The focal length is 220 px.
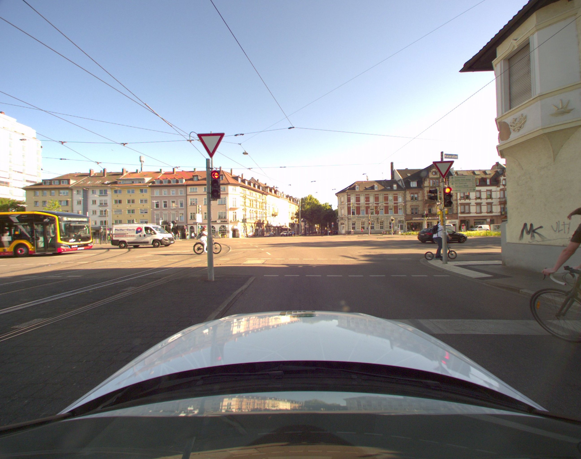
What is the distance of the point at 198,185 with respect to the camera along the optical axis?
58124 millimetres

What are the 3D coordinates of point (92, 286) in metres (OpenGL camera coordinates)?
(-5.40, -1.55, -5.80)

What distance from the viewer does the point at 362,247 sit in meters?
16.3

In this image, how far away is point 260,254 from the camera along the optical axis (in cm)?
1272

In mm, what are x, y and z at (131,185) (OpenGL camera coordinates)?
(-43451, 11146, -57894)

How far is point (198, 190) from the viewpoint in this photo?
58.2 m

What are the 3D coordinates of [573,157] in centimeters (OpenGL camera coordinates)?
(731, 183, -569)

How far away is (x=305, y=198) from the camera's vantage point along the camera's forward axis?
2693 inches

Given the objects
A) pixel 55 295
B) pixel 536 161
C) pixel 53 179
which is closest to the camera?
pixel 55 295

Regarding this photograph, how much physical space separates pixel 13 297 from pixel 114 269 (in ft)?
12.6

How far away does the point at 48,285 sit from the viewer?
6.01 meters

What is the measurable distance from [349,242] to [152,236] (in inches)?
736

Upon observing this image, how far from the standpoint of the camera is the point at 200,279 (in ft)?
20.9

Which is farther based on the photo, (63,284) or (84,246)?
(84,246)

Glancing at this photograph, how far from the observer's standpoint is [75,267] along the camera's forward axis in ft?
30.5

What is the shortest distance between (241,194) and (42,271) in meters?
53.6

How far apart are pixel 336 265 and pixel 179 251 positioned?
39.4 ft

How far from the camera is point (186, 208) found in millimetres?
58202

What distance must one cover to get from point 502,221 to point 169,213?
214 ft

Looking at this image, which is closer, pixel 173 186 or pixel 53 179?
pixel 173 186

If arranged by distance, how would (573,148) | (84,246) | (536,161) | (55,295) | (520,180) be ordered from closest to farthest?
(55,295)
(573,148)
(536,161)
(520,180)
(84,246)

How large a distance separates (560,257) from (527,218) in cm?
566

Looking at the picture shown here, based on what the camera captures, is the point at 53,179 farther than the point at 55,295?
Yes
